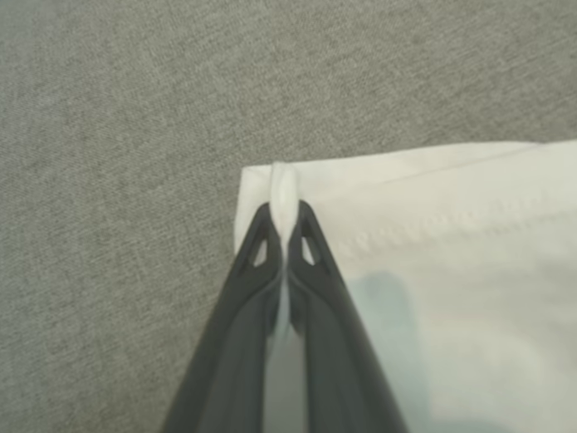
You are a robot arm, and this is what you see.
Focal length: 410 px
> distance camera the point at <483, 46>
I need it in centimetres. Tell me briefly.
The camera sees the point at <483, 46> at a depth of 12.1 cm.
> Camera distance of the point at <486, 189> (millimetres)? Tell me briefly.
The point at <486, 189> lies at roughly 104 mm from the camera.
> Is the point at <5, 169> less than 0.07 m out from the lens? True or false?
false
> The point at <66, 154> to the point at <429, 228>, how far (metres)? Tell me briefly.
The distance of the point at <66, 154> from the point at <429, 228> is about 0.115 m.
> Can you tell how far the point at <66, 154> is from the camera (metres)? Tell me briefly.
Seen from the camera, the point at <66, 154> lies at a depth of 0.130 m.
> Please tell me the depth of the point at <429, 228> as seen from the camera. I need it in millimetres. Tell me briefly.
The z-distance from the camera to the point at <429, 228> is 104 mm.
